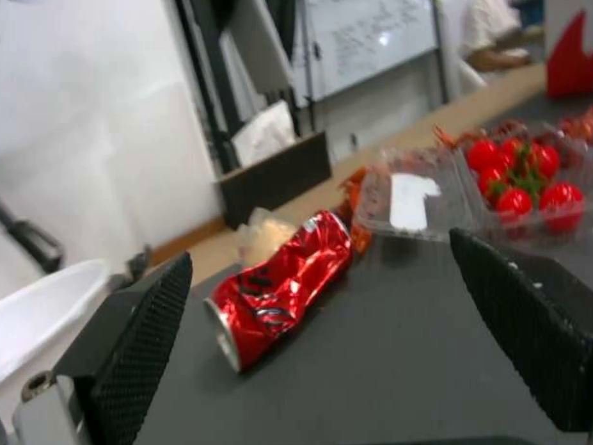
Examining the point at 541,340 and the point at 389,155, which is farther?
the point at 389,155

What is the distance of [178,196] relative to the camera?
1.940 feet

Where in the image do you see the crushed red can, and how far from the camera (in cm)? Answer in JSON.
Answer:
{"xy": [282, 288], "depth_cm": 25.8}

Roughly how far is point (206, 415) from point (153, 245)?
432 mm

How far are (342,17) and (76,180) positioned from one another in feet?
7.762

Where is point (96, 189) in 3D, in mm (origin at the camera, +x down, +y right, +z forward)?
(-46, -377, 575)

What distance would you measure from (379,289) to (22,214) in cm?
62.8

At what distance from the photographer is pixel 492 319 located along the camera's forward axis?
95 mm

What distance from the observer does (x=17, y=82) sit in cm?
51.6

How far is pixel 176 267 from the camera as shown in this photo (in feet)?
0.358

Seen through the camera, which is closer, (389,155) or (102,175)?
(389,155)

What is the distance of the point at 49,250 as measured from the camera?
0.447 metres

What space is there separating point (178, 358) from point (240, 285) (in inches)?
4.09

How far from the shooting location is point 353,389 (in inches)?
7.60

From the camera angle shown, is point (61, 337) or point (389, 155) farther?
point (389, 155)

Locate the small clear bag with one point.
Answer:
[264,232]

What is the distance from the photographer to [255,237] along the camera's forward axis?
1.082ft

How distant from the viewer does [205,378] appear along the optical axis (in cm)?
25.4

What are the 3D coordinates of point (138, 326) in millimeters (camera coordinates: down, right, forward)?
(21, -44, 85)
